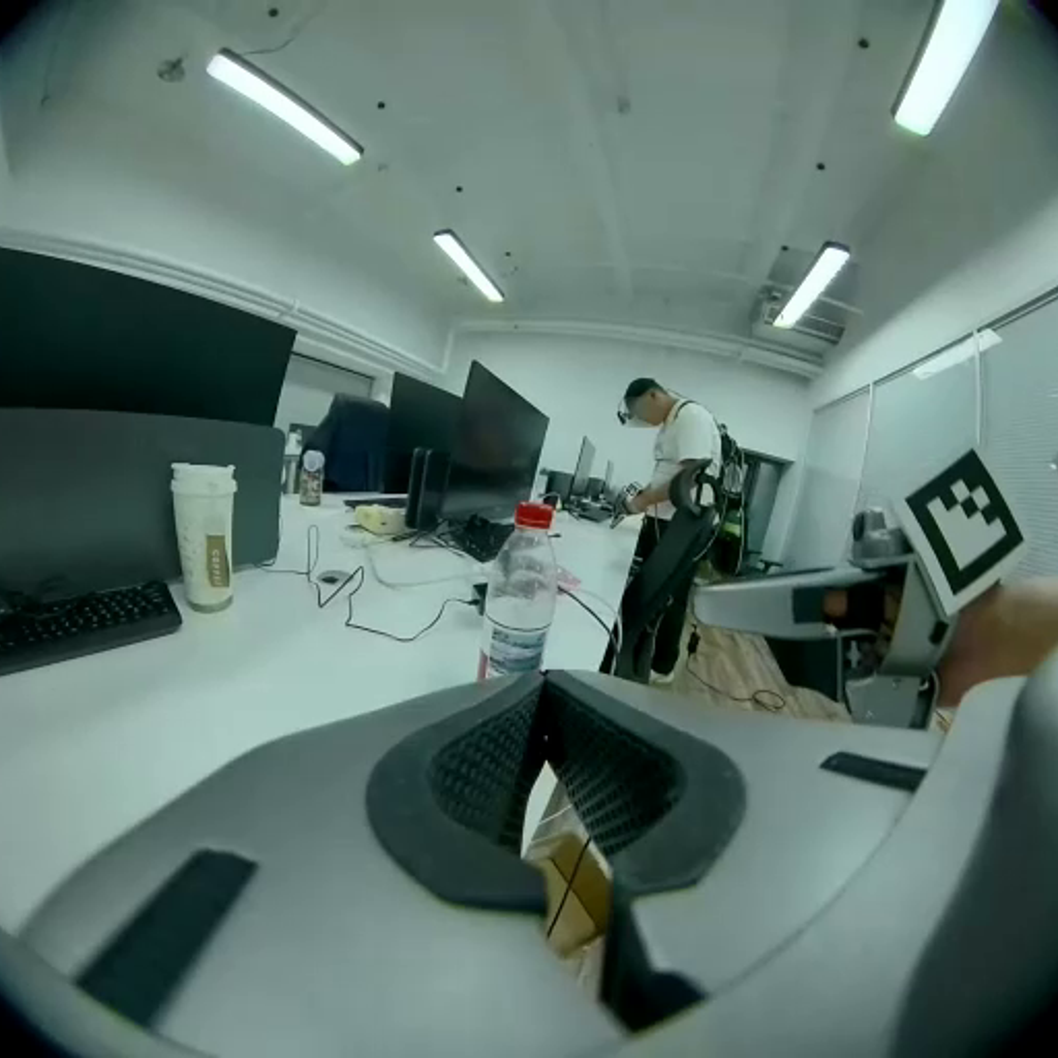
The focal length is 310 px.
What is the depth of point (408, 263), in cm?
279.9
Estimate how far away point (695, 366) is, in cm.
325.6
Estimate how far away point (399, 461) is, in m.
0.889
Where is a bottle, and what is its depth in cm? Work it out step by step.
Pixel: (515, 602)
Endpoints: (488, 587), (554, 596)
Span in pixels = √((554 − 488)² + (596 − 587)²) = 67 px
Actual span ≈ 5.7 cm
Depth = focal length × actual span / span in pixels = 310 × 5.7 / 67 = 26.4 cm
